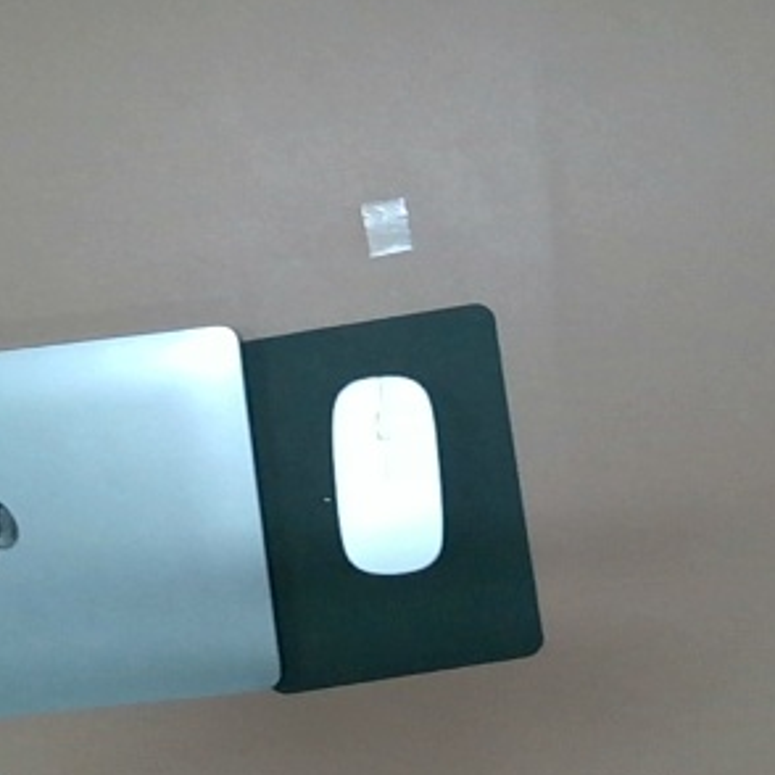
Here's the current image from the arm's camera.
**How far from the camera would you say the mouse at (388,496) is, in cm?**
Approx. 58.7 cm

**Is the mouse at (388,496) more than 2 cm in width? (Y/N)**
Y

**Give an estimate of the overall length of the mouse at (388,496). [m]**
Approx. 0.114 m

